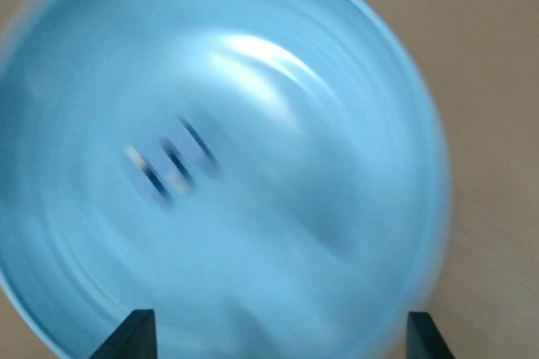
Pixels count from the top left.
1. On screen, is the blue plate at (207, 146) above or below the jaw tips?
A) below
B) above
B)
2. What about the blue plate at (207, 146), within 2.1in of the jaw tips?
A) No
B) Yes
A)
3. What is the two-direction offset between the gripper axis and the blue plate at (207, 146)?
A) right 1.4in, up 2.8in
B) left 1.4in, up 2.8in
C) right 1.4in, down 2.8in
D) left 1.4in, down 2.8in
B)
